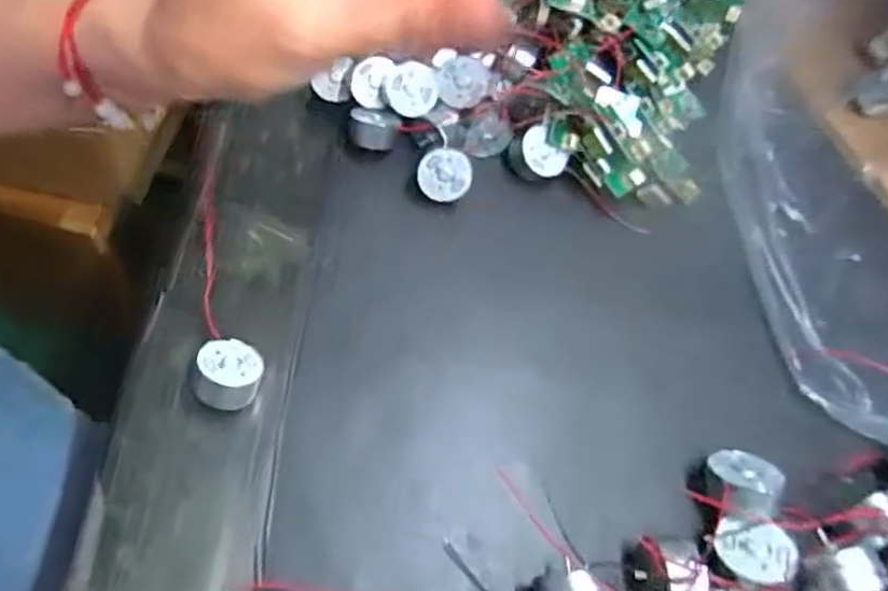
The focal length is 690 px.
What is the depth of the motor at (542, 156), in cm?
32.0
